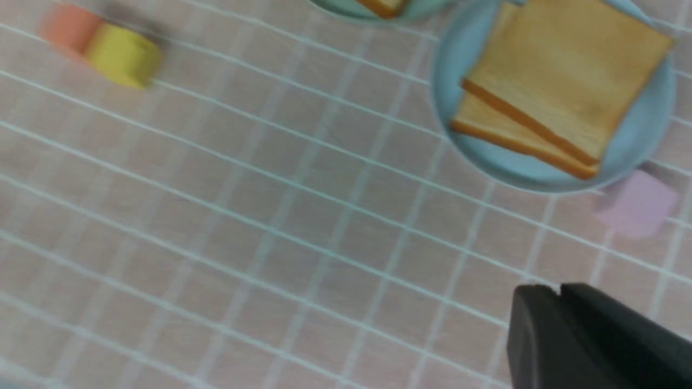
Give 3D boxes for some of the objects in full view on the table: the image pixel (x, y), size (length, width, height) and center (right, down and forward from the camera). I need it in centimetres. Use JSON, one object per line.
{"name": "pink block", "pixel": [636, 207], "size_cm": [4.1, 4.0, 3.6], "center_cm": [20.8, 1.0, 35.9]}
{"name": "yellow block", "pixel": [125, 57], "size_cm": [4.7, 3.9, 3.4], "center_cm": [-18.0, -10.8, 40.7]}

